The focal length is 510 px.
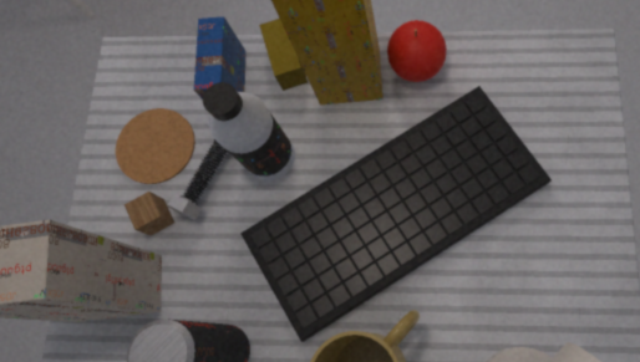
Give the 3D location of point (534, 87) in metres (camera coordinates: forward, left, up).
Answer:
(0.545, -0.238, 0.104)

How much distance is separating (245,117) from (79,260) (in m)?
0.18

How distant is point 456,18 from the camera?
64.64 inches

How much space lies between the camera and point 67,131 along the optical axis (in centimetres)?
179.6

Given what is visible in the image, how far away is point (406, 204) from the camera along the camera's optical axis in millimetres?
522

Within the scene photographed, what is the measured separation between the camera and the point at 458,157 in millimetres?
522

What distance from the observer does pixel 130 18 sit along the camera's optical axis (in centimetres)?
188.7

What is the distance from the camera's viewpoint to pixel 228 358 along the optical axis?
1.532 ft

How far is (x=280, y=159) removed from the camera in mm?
544

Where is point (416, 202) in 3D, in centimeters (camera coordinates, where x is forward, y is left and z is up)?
(51.7, -10.0, -2.2)

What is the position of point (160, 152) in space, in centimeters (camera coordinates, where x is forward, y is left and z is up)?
(60.9, 17.4, 3.1)

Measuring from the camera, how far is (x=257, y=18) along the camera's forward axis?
70.42 inches

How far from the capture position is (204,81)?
54.9 cm
